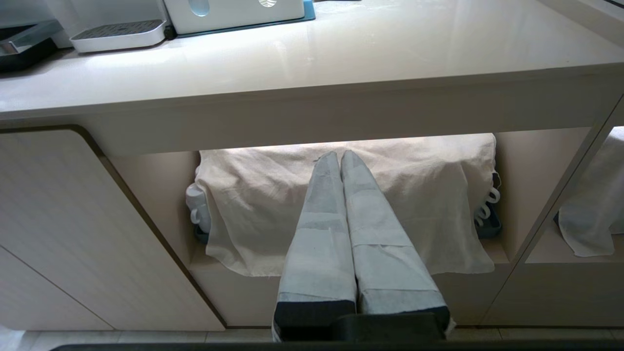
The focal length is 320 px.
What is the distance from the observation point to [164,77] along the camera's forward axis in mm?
537

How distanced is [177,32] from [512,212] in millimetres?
863

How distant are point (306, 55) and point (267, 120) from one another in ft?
0.453

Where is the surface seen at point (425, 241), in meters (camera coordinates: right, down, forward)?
(0.273, 0.153, 0.776)

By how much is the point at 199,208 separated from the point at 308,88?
0.496m

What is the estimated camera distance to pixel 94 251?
78.5 centimetres

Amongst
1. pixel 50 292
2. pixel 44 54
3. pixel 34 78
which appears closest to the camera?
pixel 34 78

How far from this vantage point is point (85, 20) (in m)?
0.703

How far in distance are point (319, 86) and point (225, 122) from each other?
0.161 metres

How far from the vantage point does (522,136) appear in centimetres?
68.5

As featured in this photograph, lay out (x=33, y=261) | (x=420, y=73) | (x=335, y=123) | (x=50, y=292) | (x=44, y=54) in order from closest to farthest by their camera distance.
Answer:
(x=420, y=73), (x=335, y=123), (x=44, y=54), (x=33, y=261), (x=50, y=292)

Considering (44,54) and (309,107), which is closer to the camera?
(309,107)

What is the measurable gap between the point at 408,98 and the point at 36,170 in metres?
0.678

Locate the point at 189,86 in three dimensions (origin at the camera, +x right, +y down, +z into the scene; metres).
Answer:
(-0.196, -0.145, 0.499)

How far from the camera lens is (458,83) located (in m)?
0.443

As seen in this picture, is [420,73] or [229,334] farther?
[229,334]

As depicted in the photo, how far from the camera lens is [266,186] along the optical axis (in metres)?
0.806

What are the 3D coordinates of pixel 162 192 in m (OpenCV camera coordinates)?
(-0.346, 0.032, 0.724)

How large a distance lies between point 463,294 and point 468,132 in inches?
22.69

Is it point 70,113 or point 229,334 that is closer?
point 70,113

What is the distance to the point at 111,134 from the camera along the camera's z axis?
1.762ft

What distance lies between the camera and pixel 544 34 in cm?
50.2

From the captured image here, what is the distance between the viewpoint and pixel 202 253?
0.861m
